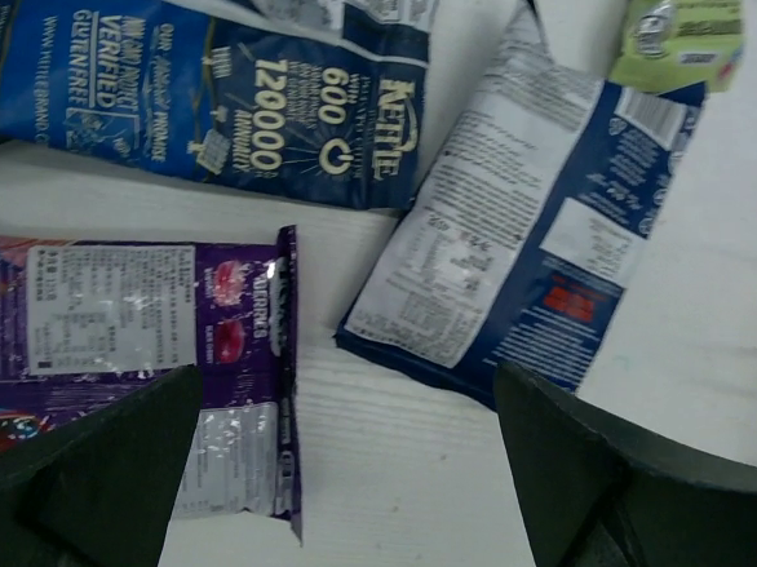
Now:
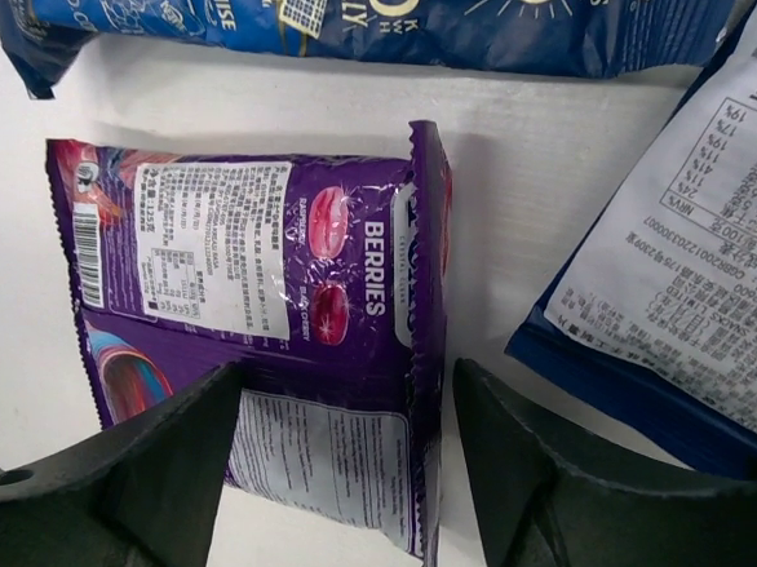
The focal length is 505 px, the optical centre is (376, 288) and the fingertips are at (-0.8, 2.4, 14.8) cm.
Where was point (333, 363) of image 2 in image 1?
[231, 375]
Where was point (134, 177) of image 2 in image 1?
[27, 256]
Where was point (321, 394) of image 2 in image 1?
[220, 401]
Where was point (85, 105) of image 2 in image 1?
out of view
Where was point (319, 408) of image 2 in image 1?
[219, 412]
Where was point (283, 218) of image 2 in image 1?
[194, 282]
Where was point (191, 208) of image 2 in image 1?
[102, 279]
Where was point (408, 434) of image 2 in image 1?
[279, 415]
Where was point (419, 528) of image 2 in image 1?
[283, 488]
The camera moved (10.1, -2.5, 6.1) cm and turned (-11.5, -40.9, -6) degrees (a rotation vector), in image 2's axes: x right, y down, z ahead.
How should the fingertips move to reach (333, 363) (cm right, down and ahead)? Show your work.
Match in image 1: (231, 375)
Lens distortion: small
Without the rotation = (231, 375) rotated by (11.5, 40.9, 6) degrees = (607, 274)
Disparity in x = 607 - 333 = 274 px
Pixels from centre = 607 - 376 = 231 px
Depth = (focal length * move right - pixels from centre * move ahead) / disparity = (505 * 10.1 - 231 * 6.1) / 274 = (5100.5 - 1409.1) / 274 = 3691.4 / 274 = 13.5 cm
Right of the camera = (x - centre x) * depth / focal length = (333 - 376) * 13.5 / 505 = -1.1 cm
Down from the camera = (y - centre y) * depth / focal length = (363 - 288) * 13.5 / 505 = 2.0 cm
Offset = (right, down, depth) - fingertips = (-1.1, 2.0, 13.5) - (-0.8, 2.4, 14.8) = (-0.3, -0.4, -1.3) cm
Would the fingertips close on that exact spot? maybe
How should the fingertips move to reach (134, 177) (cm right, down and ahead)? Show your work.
Match in image 1: (27, 256)
Lens distortion: small
Without the rotation = (27, 256) rotated by (11.5, 40.9, 6) degrees = (437, 149)
Disparity in x = 437 - 134 = 303 px
Pixels from centre = 437 - 376 = 61 px
Depth = (focal length * move right - pixels from centre * move ahead) / disparity = (505 * 10.1 - 61 * 6.1) / 303 = (5100.5 - 372.1) / 303 = 4728.4 / 303 = 15.6 cm
Right of the camera = (x - centre x) * depth / focal length = (134 - 376) * 15.6 / 505 = -7.5 cm
Down from the camera = (y - centre y) * depth / focal length = (177 - 288) * 15.6 / 505 = -3.4 cm
Offset = (right, down, depth) - fingertips = (-7.5, -3.4, 15.6) - (-0.8, 2.4, 14.8) = (-6.7, -5.8, 0.8) cm
Would the fingertips close on that exact spot? no
